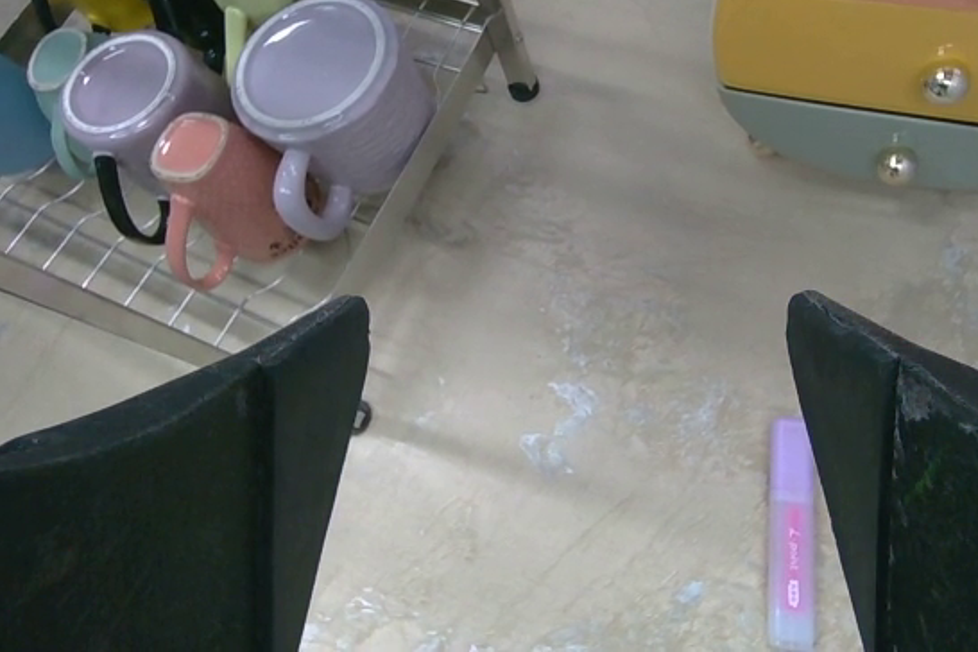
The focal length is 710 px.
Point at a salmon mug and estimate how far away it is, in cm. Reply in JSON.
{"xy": [214, 167], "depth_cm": 37.6}
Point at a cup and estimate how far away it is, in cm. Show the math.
Position in the image: (137, 79)
Edge pixels: (101, 189), (178, 42)
Span in pixels = sqrt((178 - 101)^2 + (189 - 42)^2) = 166 px
Real span: about 9.8 cm
Distance = focal length * real span / span in pixels = 710 * 9.8 / 166 = 41.9 cm
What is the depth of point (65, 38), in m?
0.467
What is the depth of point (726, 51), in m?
0.374
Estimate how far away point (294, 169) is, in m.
0.385
